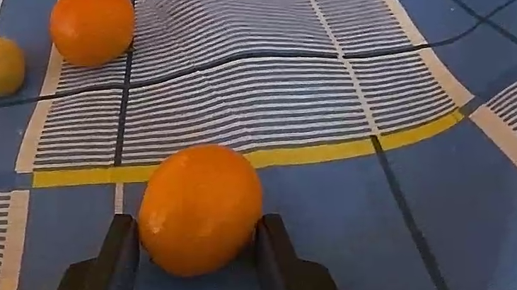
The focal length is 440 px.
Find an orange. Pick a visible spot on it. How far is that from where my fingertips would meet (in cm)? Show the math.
Where the fingertips would meet: pixel (198, 229), depth ≈ 12.9 cm
Orange: pixel (202, 209), depth ≈ 10.8 cm
Ahead = object depth - fingertip depth = 10.8 - 12.9 = -2.1 cm
Right of the fingertips ≈ 0.1 cm
Down from the fingertips ≈ -1.1 cm
Straight-line distance = √(ahead² + right² + down²) = √((-2.1)² + 0.1² + (-1.1)²) = 2.4 cm
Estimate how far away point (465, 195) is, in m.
0.127
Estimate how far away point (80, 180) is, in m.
0.154
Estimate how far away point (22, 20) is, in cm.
22.1
